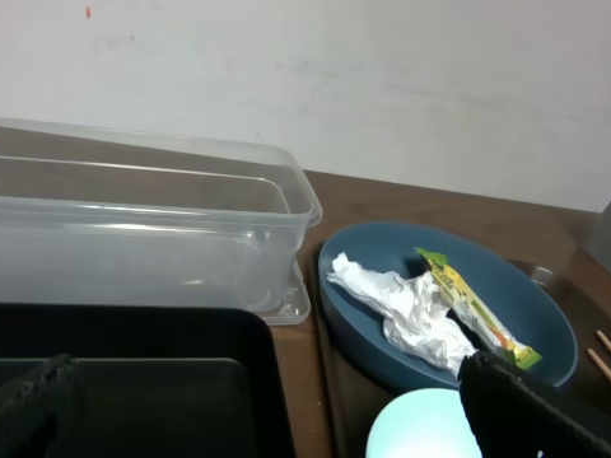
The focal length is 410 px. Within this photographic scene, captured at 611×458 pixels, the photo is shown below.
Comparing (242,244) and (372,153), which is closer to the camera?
(242,244)

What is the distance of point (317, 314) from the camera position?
0.35 metres

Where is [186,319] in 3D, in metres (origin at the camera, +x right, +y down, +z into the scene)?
(-0.081, 0.061, 0.273)

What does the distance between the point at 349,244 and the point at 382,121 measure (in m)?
0.27

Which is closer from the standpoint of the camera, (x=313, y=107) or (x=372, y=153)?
(x=313, y=107)

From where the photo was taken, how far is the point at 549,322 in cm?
34.6

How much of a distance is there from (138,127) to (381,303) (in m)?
0.41

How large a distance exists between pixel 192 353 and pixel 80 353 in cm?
7.4

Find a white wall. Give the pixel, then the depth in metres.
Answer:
[371, 76], 0.559 metres

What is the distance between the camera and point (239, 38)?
1.685ft

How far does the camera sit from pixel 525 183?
672 millimetres

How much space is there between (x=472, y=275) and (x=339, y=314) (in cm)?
17.3

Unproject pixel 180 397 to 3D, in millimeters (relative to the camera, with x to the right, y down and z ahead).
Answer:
(-80, 108, 258)

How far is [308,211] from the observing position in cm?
30.3

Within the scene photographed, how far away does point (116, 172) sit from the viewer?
17.28 inches

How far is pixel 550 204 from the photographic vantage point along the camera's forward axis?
0.70 meters

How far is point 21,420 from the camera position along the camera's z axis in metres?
0.07

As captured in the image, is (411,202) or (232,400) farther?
(411,202)
